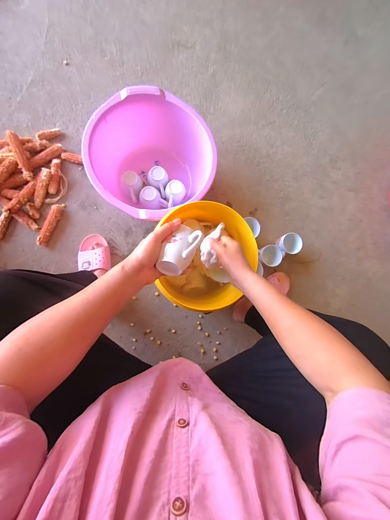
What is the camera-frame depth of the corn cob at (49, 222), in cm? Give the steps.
Edges: (59, 204), (40, 245)
Physical size across the view ≈ 14.8 cm
Size in pixels = sqrt((59 - 40)^2 + (245 - 204)^2) = 45 px
Focal length ≈ 200 px
Depth = focal length * physical size / size in pixels = 200 * 14.8 / 45 = 65.8 cm
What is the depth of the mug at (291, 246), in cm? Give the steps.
Edges: (280, 250), (301, 237)
Physical size across the view ≈ 8.9 cm
Size in pixels = sqrt((301 - 280)^2 + (250 - 237)^2) = 25 px
Depth = focal length * physical size / size in pixels = 200 * 8.9 / 25 = 71.2 cm
